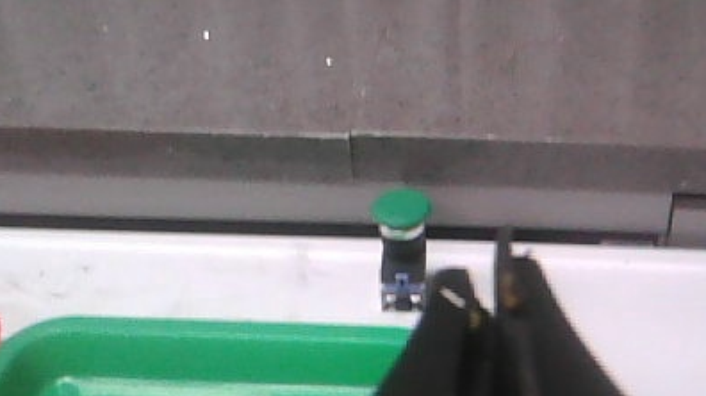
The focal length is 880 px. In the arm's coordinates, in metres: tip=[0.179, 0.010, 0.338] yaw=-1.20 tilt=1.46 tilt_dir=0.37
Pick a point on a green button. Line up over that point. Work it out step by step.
Green button: at (402, 209)
Spot straight below the gripper: below the image
Offset right in the image ≈ -0.060 m
Offset up in the image ≈ 0.378 m
Image right, in the arm's axes = (cos(yaw), sin(yaw)) = (cos(-1.20), sin(-1.20)) = (0.362, -0.932)
Image up, in the arm's axes = (-sin(yaw), cos(yaw)) = (0.932, 0.362)
Move = offset right × image right + offset up × image up = -0.060 × (0.362, -0.932) + 0.378 × (0.932, 0.362) = (0.331, 0.193) m
Target = tip + move = (0.179, 0.010) + (0.331, 0.193) = (0.510, 0.203) m
Distance to move = √(0.331² + 0.193²) = 0.383 m
Lined up before moving (within 0.02 m)? 0.383 ≥ 0.02, so no
